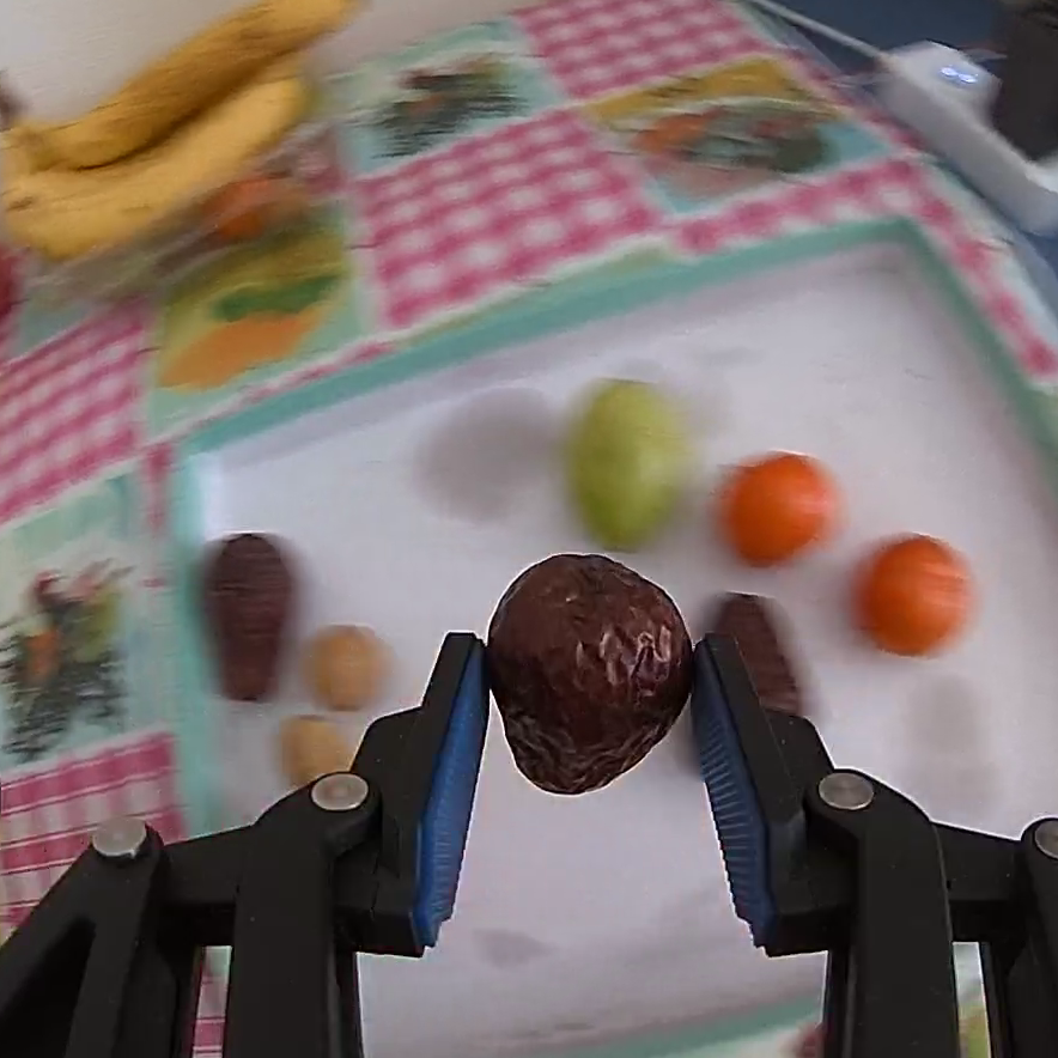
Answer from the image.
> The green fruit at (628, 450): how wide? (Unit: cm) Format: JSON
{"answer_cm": 3.7}
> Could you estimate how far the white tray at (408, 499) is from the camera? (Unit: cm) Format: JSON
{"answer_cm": 25.2}
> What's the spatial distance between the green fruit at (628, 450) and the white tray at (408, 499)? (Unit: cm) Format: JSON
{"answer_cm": 8.7}
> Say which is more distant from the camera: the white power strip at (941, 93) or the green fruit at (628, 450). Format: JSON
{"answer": "white power strip"}
